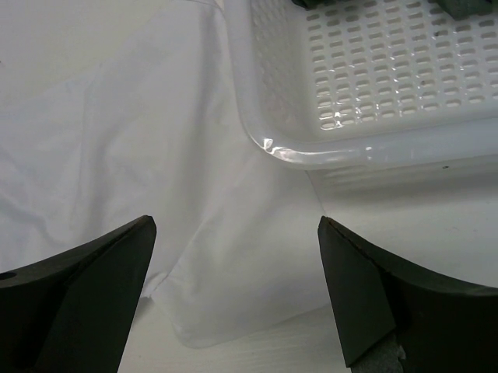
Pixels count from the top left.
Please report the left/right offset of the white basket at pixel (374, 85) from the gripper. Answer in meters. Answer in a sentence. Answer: The left/right displacement of the white basket at pixel (374, 85) relative to the tool tip is 0.107 meters to the right.
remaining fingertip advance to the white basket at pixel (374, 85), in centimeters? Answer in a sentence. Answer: Along where the gripper points, the separation between its tips and the white basket at pixel (374, 85) is 14.0 centimeters.
